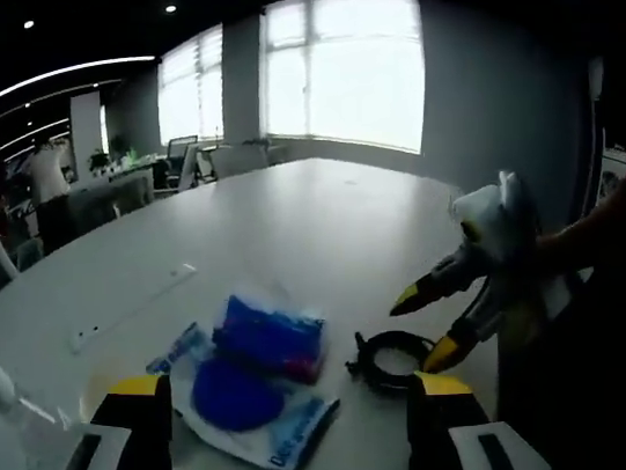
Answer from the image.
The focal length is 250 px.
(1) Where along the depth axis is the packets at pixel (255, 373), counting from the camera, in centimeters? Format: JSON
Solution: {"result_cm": 26.0}
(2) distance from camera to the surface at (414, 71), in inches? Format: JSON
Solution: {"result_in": 66.8}
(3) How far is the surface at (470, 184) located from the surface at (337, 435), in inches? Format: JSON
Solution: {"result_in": 84.5}
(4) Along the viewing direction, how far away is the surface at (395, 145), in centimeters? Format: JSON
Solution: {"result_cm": 212.0}
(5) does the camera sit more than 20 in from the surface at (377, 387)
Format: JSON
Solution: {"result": false}
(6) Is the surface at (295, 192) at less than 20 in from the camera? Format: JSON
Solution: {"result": false}
